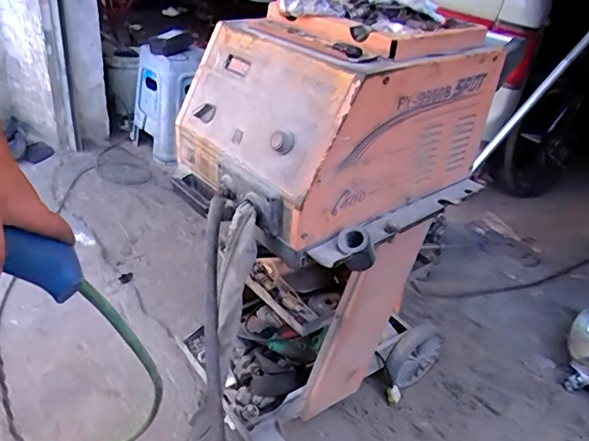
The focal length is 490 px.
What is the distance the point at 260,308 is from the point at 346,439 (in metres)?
0.382

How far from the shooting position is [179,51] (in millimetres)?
2419

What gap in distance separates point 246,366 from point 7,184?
90.1 centimetres

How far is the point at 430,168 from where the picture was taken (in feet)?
3.165

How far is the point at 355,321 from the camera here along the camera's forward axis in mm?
1085

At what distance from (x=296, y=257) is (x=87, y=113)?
193.8 centimetres

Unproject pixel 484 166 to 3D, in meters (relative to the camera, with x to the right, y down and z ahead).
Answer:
(0.963, -0.274, 2.498)

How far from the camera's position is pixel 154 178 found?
2.222 metres

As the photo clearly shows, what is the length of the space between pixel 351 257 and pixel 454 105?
1.085 ft

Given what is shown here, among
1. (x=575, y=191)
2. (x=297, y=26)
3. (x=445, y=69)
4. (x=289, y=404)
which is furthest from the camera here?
(x=575, y=191)

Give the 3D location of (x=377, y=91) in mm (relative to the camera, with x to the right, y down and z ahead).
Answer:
(120, -187, 714)

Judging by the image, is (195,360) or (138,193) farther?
(138,193)

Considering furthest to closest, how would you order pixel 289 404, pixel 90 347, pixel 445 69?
pixel 90 347 > pixel 289 404 > pixel 445 69

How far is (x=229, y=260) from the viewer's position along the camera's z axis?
796mm

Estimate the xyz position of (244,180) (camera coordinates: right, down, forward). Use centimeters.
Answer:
(-8.1, -6.5, 79.9)

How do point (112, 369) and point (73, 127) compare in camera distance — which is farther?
point (73, 127)

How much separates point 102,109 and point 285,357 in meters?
1.804

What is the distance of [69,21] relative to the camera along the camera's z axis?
2.161m

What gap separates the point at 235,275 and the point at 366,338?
48.4 centimetres

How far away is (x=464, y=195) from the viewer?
972 millimetres

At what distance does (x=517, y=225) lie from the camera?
2.134 metres

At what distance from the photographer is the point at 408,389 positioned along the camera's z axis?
1307 millimetres

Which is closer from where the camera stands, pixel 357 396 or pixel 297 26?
pixel 297 26
